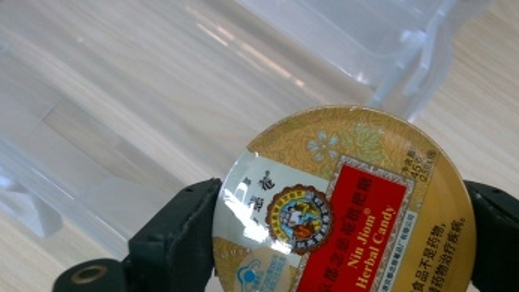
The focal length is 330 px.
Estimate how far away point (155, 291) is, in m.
0.066
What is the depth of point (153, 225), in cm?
7.1
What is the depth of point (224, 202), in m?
0.085
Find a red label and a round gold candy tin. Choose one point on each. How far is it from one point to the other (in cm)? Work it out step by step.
Red label: at (368, 196), depth ≈ 8.2 cm
Round gold candy tin: at (345, 220), depth ≈ 8.2 cm
Gap across the image ≈ 0.8 cm
Depth gap = 8.2 − 8.2 = 0.0 cm
Straight-line distance = √(gap across the image² + depth gap²) = √(0.8² + 0.0²) = 0.8 cm
